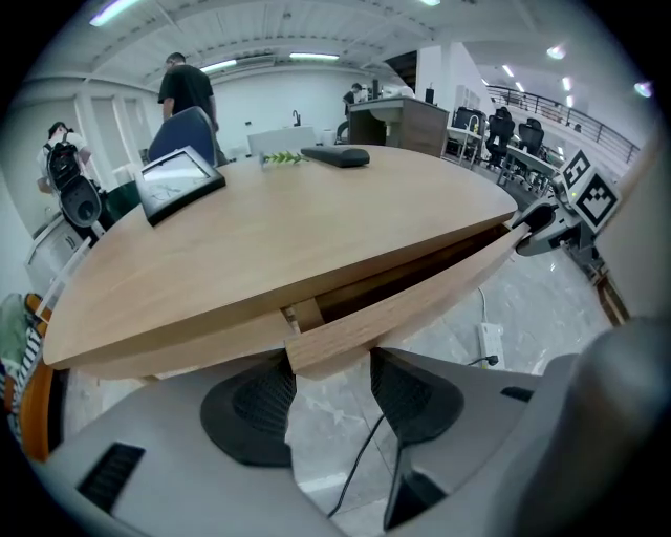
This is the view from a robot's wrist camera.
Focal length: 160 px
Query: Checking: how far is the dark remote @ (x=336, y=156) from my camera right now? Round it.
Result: About 0.19 m
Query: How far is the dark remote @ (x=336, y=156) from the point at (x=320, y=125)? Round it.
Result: About 5.61 m
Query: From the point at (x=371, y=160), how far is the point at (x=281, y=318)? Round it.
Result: About 0.28 m
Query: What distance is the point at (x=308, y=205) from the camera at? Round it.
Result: About 0.11 m
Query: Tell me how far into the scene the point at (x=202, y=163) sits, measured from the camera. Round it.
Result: About 0.17 m
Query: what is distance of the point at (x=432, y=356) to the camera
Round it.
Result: About 0.42 m
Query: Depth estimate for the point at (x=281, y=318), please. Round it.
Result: About 0.14 m
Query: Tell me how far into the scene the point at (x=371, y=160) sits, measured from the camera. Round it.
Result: About 0.24 m
